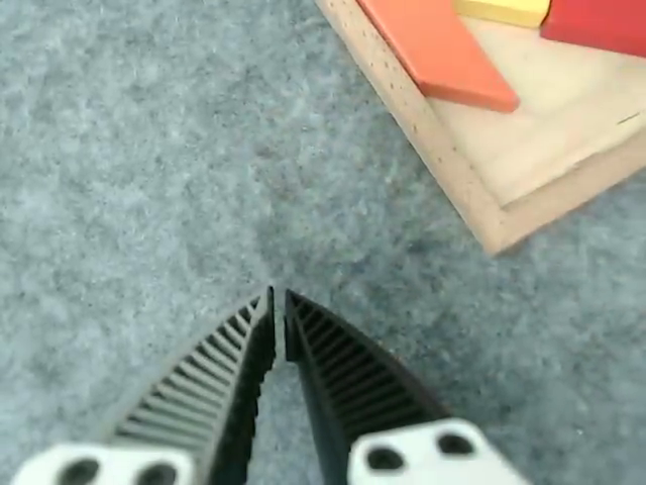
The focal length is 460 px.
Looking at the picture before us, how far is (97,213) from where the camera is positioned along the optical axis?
15.6 cm

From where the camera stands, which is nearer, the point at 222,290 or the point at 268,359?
the point at 268,359

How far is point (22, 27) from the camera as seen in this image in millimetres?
172

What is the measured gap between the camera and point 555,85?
154 millimetres

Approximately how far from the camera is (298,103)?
0.522 ft

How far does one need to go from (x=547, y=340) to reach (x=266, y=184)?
0.334 feet

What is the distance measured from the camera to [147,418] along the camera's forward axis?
0.083 m

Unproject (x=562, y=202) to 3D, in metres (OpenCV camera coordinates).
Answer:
(0.080, -0.011, 0.148)

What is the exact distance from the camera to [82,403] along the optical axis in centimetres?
14.6

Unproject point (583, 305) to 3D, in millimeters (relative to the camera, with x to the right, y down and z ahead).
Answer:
(85, 21, 144)

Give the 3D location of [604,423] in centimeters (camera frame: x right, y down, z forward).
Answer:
(8.8, 5.7, 13.9)

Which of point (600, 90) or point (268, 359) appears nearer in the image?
point (268, 359)

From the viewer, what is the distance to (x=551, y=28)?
0.154m

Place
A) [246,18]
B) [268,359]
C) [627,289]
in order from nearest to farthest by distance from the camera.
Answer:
1. [268,359]
2. [627,289]
3. [246,18]

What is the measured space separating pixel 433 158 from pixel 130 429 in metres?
0.116

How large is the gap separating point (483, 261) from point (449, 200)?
0.022 meters

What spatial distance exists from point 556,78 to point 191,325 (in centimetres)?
14.6

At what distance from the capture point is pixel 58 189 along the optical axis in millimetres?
158

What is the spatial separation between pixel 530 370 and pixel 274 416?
3.16 inches

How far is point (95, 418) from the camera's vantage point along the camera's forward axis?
0.475 ft

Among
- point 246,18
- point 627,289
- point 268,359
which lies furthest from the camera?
point 246,18

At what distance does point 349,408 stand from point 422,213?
81mm
